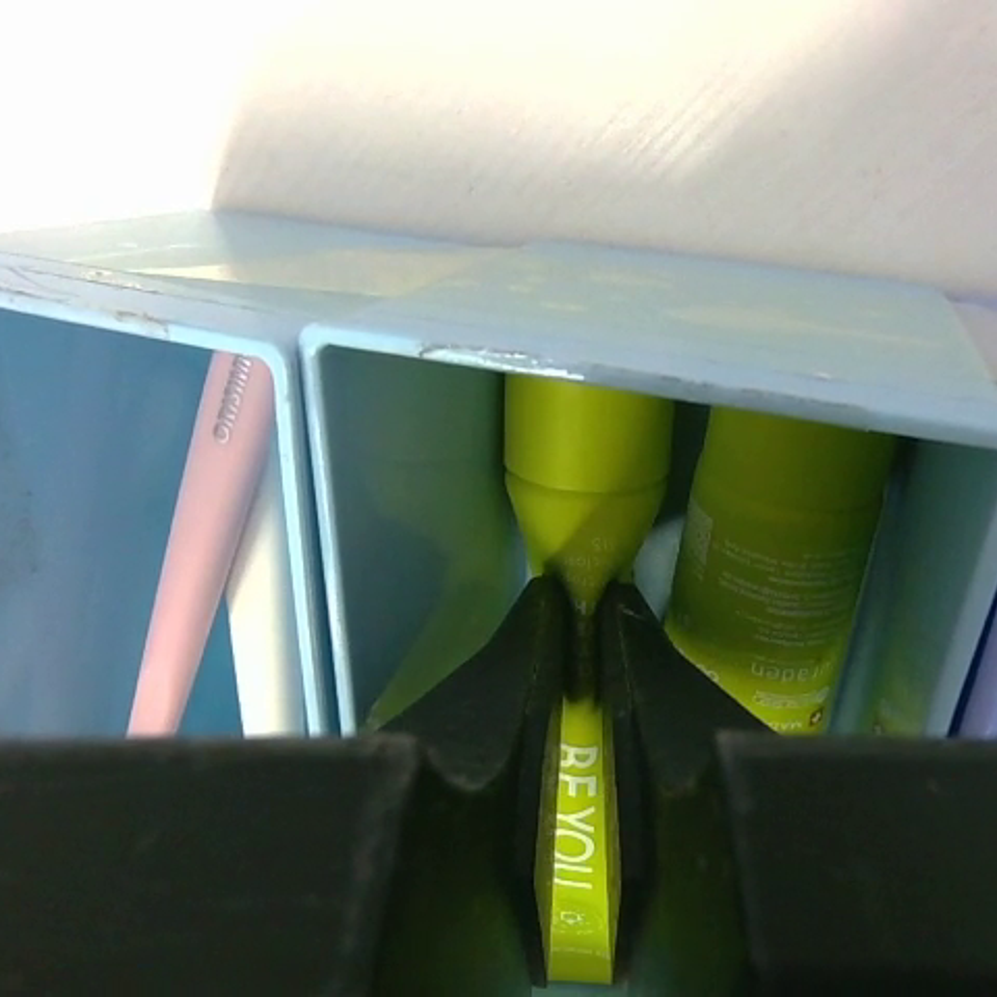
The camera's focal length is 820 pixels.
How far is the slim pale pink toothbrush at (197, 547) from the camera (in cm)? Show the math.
Real span ≈ 1.3 cm
Edge pixels: (169, 540), (238, 557)
Span in the image = √((238 - 169)² + (557 - 540)²) = 71 px
Depth = focal length × real span / span in the image = 820 × 1.3 / 71 = 15.0 cm
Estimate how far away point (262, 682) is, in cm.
16.2
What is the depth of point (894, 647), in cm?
11.9
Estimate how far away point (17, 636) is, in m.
0.139
